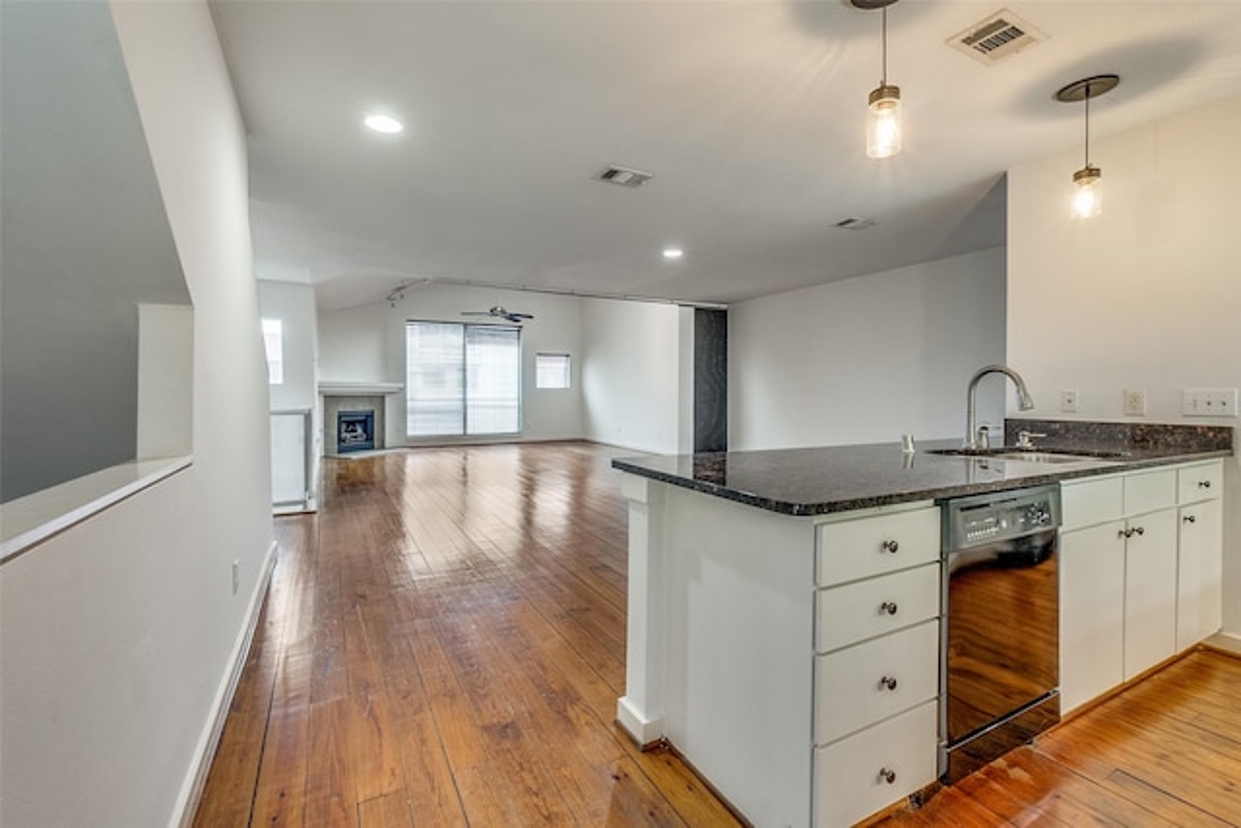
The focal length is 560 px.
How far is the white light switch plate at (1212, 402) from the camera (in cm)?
238.1
